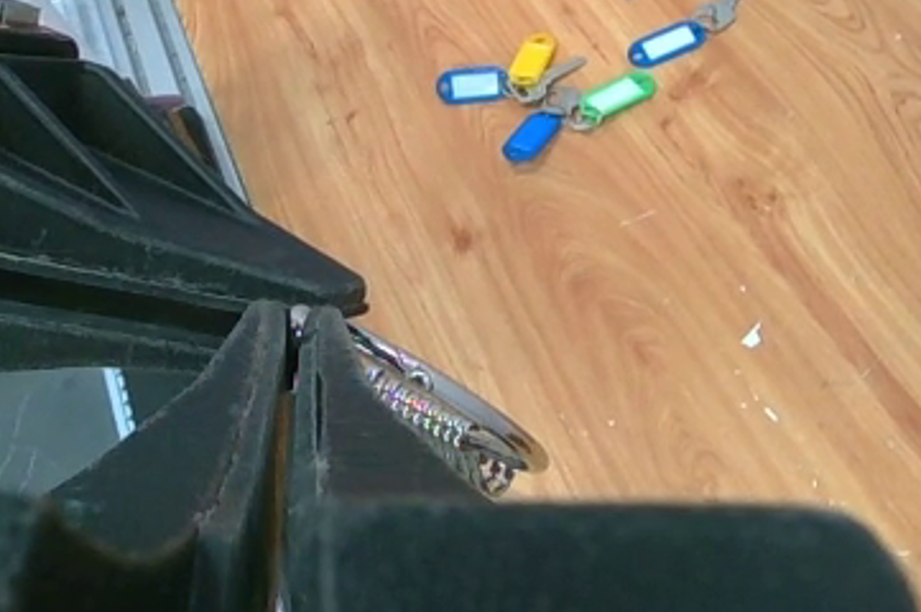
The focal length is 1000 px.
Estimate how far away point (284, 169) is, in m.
0.687
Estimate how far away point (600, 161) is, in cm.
60.4
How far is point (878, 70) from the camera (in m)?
0.572
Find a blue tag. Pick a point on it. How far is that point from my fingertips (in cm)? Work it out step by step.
Where the fingertips would meet: pixel (295, 331), depth ≈ 14.9 cm
Blue tag: pixel (537, 131), depth ≈ 61.9 cm
Ahead = object depth - fingertip depth = 61.9 - 14.9 = 47.0 cm
Right of the fingertips ≈ 13.0 cm
Down from the fingertips ≈ -6.2 cm
Distance = √(ahead² + right² + down²) = √(47.0² + 13.0² + (-6.2)²) = 49.2 cm
